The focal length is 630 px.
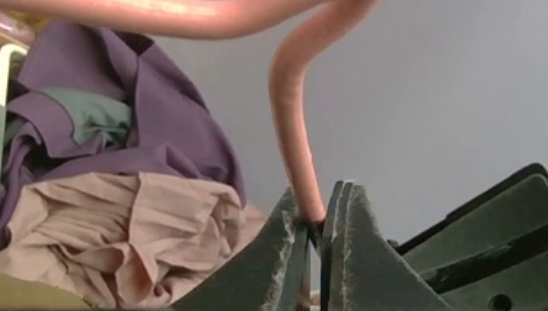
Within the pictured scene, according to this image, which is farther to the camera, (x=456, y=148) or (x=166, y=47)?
(x=166, y=47)

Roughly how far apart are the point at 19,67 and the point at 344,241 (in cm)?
54.8

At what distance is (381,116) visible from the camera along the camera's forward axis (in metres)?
0.76

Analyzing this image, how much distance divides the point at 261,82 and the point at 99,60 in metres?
0.25

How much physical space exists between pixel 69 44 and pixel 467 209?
1.499 feet

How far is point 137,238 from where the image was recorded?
54.4 centimetres

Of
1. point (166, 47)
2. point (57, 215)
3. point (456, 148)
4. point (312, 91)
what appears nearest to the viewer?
point (57, 215)

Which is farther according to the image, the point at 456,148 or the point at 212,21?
the point at 456,148

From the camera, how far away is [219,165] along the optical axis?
71.1 centimetres

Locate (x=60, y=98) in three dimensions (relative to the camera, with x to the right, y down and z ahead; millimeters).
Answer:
(-187, -52, 587)

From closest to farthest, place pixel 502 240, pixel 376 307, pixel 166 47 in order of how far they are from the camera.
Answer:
pixel 376 307, pixel 502 240, pixel 166 47

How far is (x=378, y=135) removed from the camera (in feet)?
2.51

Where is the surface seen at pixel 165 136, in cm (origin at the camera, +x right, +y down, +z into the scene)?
(-10.7, -2.0, 65.7)

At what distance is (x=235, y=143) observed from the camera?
2.807 feet

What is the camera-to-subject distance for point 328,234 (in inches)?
4.32

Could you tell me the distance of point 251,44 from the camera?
827mm

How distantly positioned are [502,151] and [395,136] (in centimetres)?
12.8

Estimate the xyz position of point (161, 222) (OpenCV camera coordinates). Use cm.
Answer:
(-9.5, 5.7, 56.6)

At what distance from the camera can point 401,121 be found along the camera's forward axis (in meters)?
0.75

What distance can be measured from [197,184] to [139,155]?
5.9 centimetres

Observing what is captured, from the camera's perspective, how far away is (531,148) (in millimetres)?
686

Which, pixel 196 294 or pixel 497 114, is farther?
pixel 497 114

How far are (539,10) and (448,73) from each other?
0.409 feet
